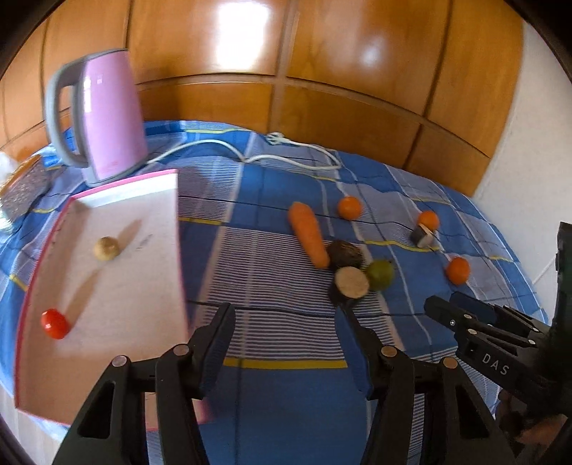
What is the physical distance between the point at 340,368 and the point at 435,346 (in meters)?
0.11

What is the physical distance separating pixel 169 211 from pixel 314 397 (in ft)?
0.81

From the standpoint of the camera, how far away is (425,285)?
0.752 ft

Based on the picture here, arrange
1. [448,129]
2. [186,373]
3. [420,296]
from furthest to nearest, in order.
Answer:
[448,129] > [420,296] > [186,373]

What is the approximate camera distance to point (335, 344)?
0.542ft

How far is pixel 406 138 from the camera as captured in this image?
467 millimetres

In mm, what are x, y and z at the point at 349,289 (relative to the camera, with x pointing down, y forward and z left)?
(35, 181, -57)

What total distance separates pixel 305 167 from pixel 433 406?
0.35 m

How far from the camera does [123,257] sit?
186 millimetres

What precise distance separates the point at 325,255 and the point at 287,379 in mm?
122

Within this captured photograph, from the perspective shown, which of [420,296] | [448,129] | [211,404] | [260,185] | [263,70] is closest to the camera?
[211,404]

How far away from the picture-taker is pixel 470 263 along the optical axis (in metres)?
0.28

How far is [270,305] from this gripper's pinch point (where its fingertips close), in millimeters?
55

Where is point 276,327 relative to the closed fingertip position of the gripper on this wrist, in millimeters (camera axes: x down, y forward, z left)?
(28, 38, 5)

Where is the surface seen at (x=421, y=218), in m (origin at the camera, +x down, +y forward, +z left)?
(-0.050, 0.308, -0.227)

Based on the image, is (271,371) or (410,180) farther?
(410,180)

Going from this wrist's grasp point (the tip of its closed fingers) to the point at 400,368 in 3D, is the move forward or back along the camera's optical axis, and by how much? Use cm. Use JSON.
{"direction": "back", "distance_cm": 6.8}

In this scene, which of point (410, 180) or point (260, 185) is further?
point (410, 180)

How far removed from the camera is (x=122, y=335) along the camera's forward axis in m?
0.13

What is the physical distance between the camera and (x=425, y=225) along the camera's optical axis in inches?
11.96

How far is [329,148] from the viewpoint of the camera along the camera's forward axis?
482mm

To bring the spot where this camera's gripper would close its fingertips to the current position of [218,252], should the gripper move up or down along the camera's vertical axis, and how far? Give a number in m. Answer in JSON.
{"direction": "up", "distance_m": 0.031}

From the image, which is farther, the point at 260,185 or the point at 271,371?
the point at 260,185

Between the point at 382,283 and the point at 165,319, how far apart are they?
0.663ft

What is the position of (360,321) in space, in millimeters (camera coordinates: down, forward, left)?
(66, 186, -70)

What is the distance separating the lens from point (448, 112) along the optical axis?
38.7 centimetres

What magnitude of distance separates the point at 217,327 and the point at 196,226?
0.17 meters
